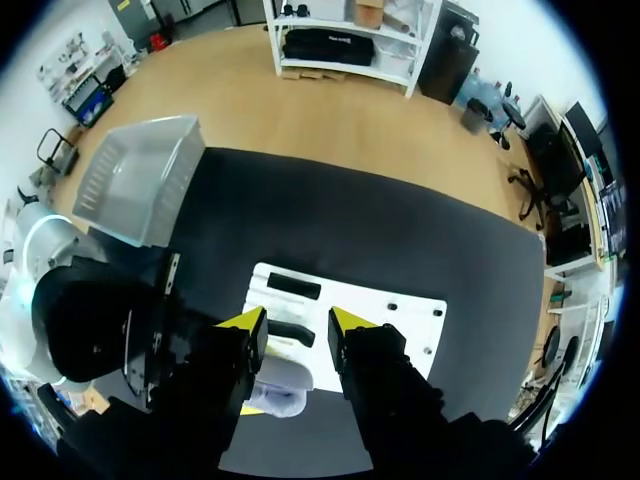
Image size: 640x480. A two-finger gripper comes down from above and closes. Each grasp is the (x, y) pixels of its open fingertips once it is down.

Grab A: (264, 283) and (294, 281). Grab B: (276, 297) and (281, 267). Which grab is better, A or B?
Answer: B

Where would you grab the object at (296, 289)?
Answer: [[290, 301], [298, 271]]

